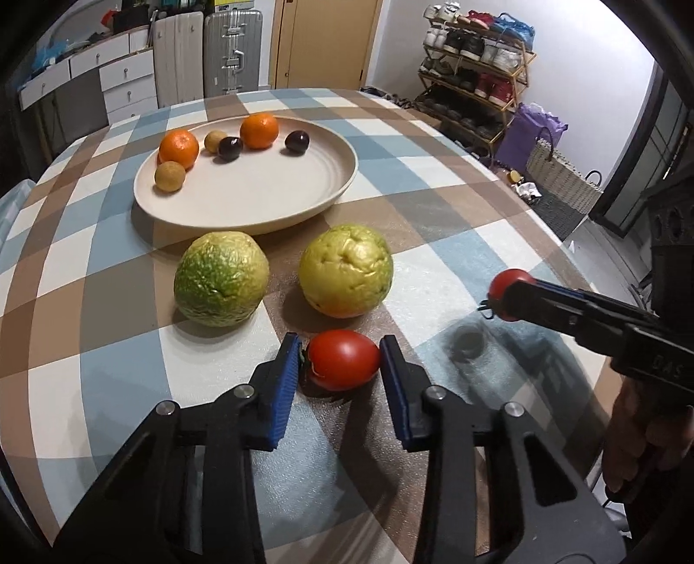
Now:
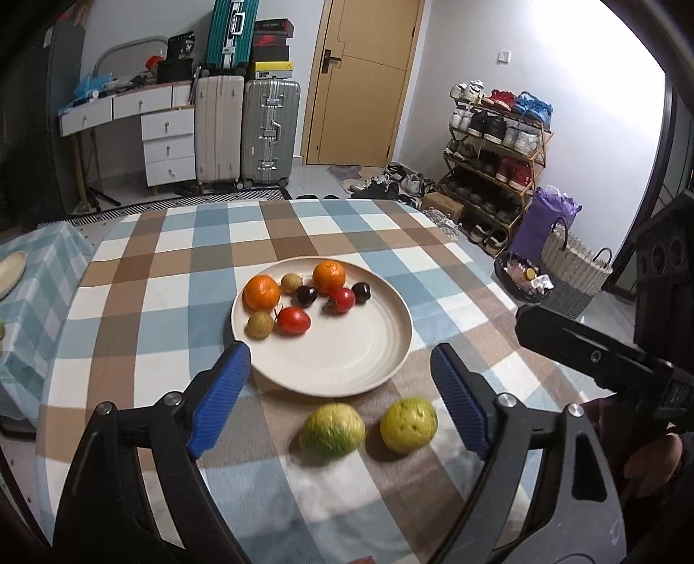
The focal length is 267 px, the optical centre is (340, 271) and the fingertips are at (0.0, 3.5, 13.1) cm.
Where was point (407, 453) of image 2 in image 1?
[349, 319]
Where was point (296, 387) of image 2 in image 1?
[191, 224]
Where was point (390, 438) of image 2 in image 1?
[309, 280]
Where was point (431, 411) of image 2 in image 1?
[384, 239]
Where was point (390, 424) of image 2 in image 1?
[308, 258]
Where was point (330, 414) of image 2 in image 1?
[208, 237]
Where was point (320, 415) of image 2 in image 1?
[196, 242]
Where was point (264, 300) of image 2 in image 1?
[177, 151]
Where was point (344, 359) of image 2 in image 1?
[264, 200]
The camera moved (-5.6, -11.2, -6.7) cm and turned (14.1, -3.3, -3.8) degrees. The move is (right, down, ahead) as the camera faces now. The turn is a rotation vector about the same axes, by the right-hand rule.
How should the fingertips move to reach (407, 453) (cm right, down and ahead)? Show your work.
Match in image 1: (349, 319)
Lens distortion: too large to triangulate
Depth by eye ≈ 20.6 cm
Right of the camera ≈ 6.4 cm
Down from the camera ≈ 17.4 cm
Offset = (right, down, depth) − fingertips = (6.4, 17.4, 20.6) − (0.0, 3.5, 13.1) = (6.4, 13.9, 7.5) cm
Between the fingers? no
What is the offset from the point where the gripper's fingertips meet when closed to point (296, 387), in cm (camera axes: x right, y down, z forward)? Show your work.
Match in image 1: (191, 224)
Lens distortion: too large to triangulate
Depth by eye ≈ 23.7 cm
Right of the camera ≈ -4.2 cm
Down from the camera ≈ 11.2 cm
Offset = (right, down, depth) − fingertips = (-4.2, 11.2, 23.7) − (0.0, 3.5, 13.1) = (-4.2, 7.7, 10.6) cm
Between the fingers? no
